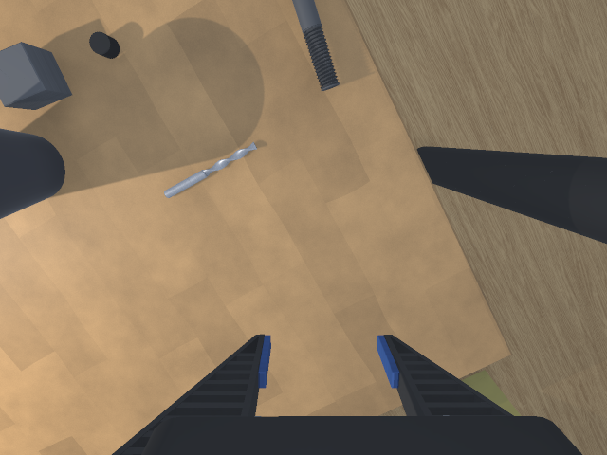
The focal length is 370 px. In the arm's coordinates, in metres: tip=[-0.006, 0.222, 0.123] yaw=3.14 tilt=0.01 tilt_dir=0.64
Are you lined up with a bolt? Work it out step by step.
Bolt: at (316, 43)
Spot straight below the gripper: (311, 223)
Error right in the image ≈ 0.002 m
Error up in the image ≈ 0.144 m
Image right, in the arm's axes = (cos(yaw), sin(yaw)) = (cos(3.14), sin(3.14)) = (-1.000, 0.002)
Image up, in the arm's axes = (-sin(yaw), cos(yaw)) = (-0.002, -1.000)
Move = error right × image right + error up × image up = 0.002 × (-1.000, 0.002) + 0.144 × (-0.002, -1.000) = (-0.002, -0.144) m
New position = tip + move = (-0.006, 0.222) + (-0.002, -0.144) = (-0.008, 0.078) m
Distance to move = √((-0.002)² + (-0.144)²) = 0.144 m
Lined up (within 0.02 m)? 0.144 ≥ 0.02, so no
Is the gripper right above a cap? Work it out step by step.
Cap: at (104, 45)
Spot straight below the gripper: (311, 223)
Error right in the image ≈ -0.159 m
Error up in the image ≈ 0.143 m
Image right, in the arm's axes = (cos(yaw), sin(yaw)) = (cos(3.14), sin(3.14)) = (-1.000, 0.002)
Image up, in the arm's axes = (-sin(yaw), cos(yaw)) = (-0.002, -1.000)
Move = error right × image right + error up × image up = -0.159 × (-1.000, 0.002) + 0.143 × (-0.002, -1.000) = (0.159, -0.143) m
New position = tip + move = (-0.006, 0.222) + (0.159, -0.143) = (0.153, 0.079) m
Distance to move = √(0.159² + (-0.143)²) = 0.214 m
Lined up (within 0.02 m)? 0.214 ≥ 0.02, so no
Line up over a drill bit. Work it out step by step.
Drill bit: at (207, 172)
Spot straight below the gripper: (311, 223)
Error right in the image ≈ -0.089 m
Error up in the image ≈ 0.045 m
Image right, in the arm's axes = (cos(yaw), sin(yaw)) = (cos(3.14), sin(3.14)) = (-1.000, 0.002)
Image up, in the arm's axes = (-sin(yaw), cos(yaw)) = (-0.002, -1.000)
Move = error right × image right + error up × image up = -0.089 × (-1.000, 0.002) + 0.045 × (-0.002, -1.000) = (0.089, -0.045) m
New position = tip + move = (-0.006, 0.222) + (0.089, -0.045) = (0.083, 0.177) m
Distance to move = √(0.089² + (-0.045)²) = 0.100 m
Lined up before moving (within 0.02 m)? 0.100 ≥ 0.02, so no
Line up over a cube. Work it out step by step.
Cube: at (30, 78)
Spot straight below the gripper: (311, 223)
Error right in the image ≈ -0.206 m
Error up in the image ≈ 0.116 m
Image right, in the arm's axes = (cos(yaw), sin(yaw)) = (cos(3.14), sin(3.14)) = (-1.000, 0.002)
Image up, in the arm's axes = (-sin(yaw), cos(yaw)) = (-0.002, -1.000)
Move = error right × image right + error up × image up = -0.206 × (-1.000, 0.002) + 0.116 × (-0.002, -1.000) = (0.206, -0.116) m
New position = tip + move = (-0.006, 0.222) + (0.206, -0.116) = (0.200, 0.106) m
Distance to move = √(0.206² + (-0.116)²) = 0.236 m
Lined up before moving (within 0.02 m)? 0.236 ≥ 0.02, so no
